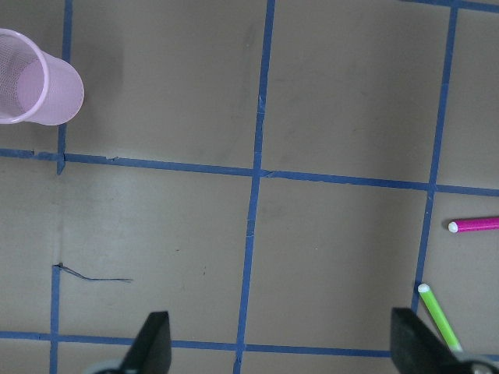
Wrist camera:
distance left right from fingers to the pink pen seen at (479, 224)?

right 29.2 centimetres

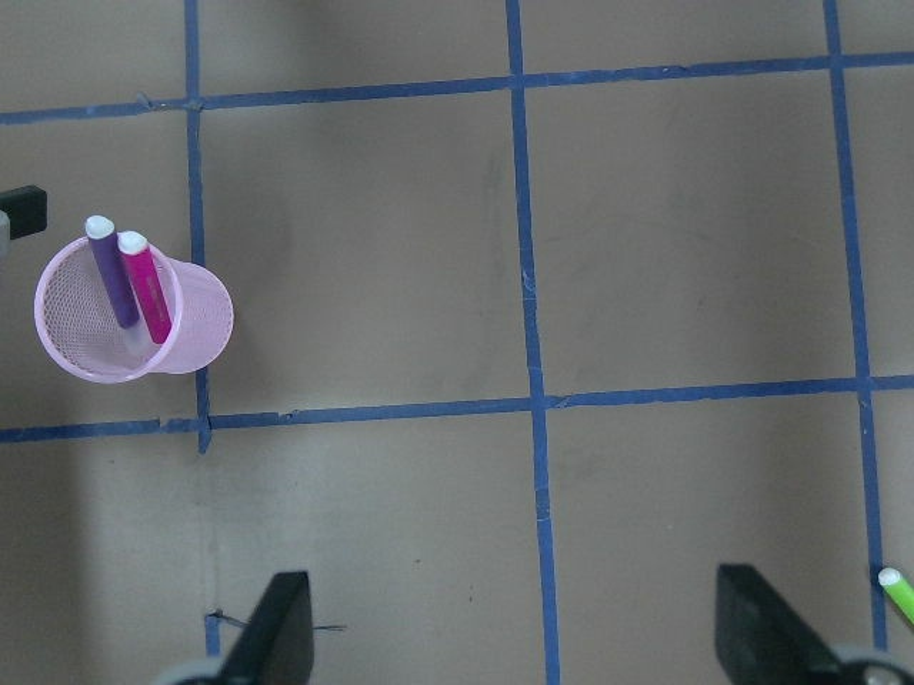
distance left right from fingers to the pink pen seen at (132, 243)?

left 20.0 centimetres

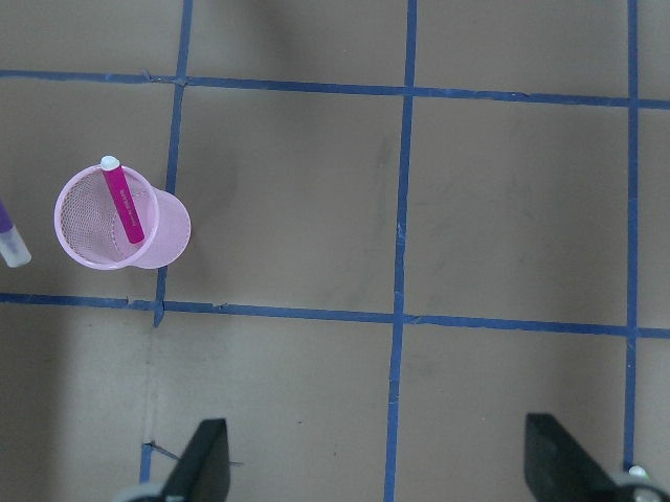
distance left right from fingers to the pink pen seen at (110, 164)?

left 19.4 centimetres

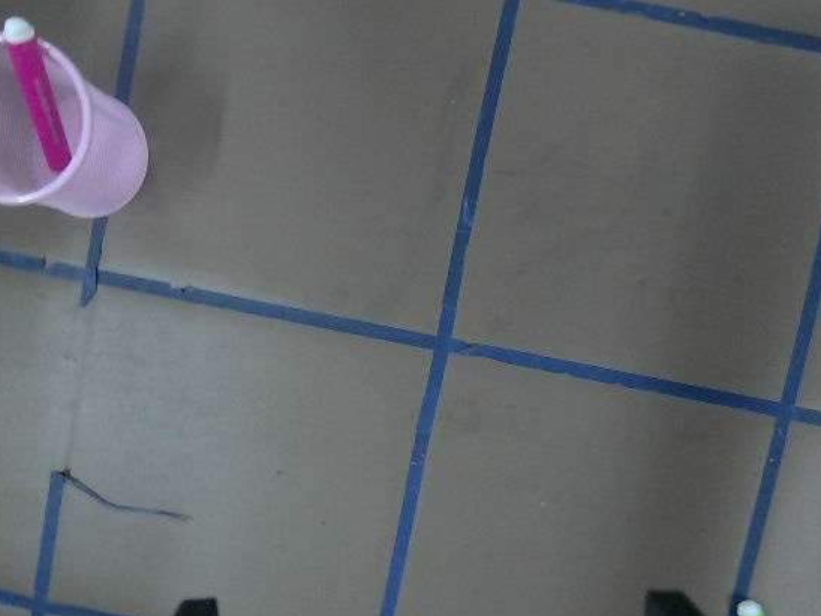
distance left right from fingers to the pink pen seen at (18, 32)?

left 19.1 centimetres

